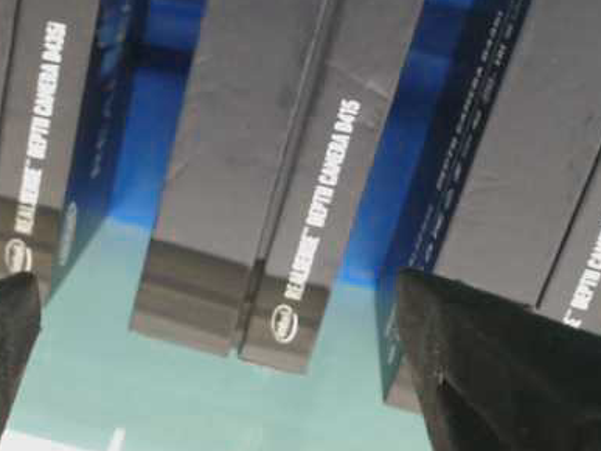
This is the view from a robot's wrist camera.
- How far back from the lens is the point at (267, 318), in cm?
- Roughly 29.1 cm.
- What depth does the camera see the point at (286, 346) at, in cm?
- Roughly 29.3 cm.
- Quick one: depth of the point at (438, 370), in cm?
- Roughly 14.2 cm.
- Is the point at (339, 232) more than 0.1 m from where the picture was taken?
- Yep.
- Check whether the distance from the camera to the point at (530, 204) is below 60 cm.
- Yep.
